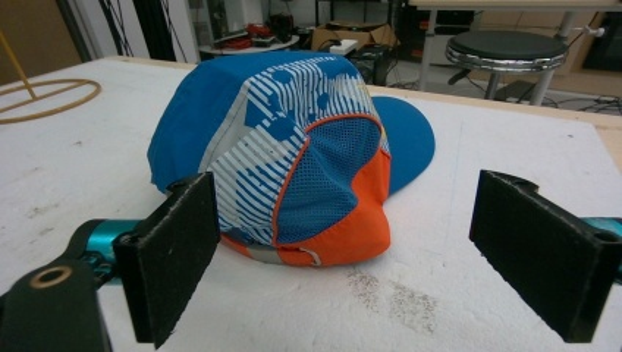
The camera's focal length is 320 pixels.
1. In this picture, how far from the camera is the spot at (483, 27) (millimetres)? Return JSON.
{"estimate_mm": 2146}
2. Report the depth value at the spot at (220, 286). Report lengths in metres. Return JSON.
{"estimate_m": 0.185}
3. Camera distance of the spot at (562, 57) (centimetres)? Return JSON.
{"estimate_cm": 85.6}
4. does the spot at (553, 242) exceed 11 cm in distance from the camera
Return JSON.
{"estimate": false}
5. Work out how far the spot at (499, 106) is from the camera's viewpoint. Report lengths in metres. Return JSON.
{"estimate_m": 0.385}
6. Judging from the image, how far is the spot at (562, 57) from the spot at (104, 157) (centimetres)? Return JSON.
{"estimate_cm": 108.0}
